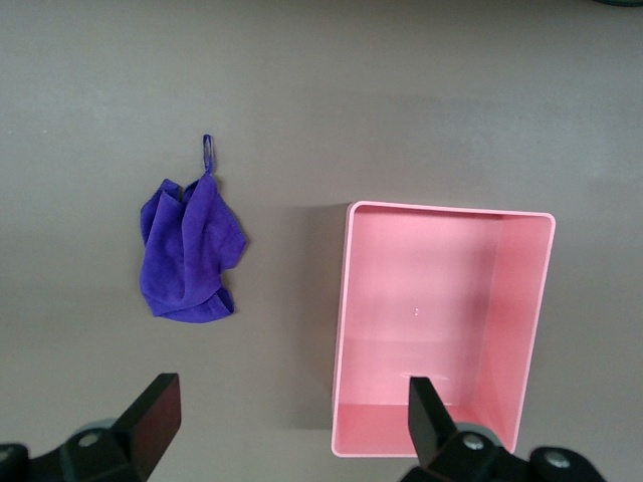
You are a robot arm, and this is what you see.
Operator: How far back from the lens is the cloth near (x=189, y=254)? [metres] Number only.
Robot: 0.493
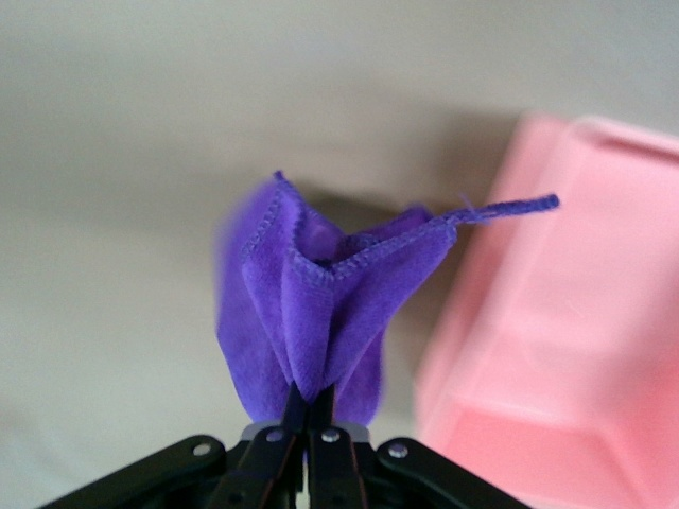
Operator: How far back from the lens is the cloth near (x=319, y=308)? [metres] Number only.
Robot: 0.161
